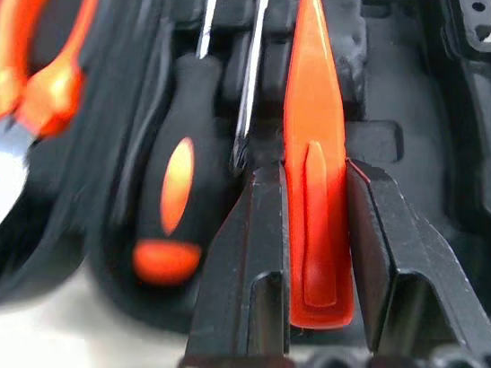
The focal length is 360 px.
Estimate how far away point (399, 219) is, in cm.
6.8
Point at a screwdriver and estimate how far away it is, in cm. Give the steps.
Pixel: (314, 126)
Edge pixels: (283, 136), (343, 134)
Size in the image = √((343 − 283)² + (136 − 134)²) = 60 px
Real size ≈ 1.6 cm
Distance = focal length × real size ÷ size in the image = 360 × 1.6 ÷ 60 = 9.6 cm
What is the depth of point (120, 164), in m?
0.115
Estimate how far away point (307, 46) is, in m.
0.102
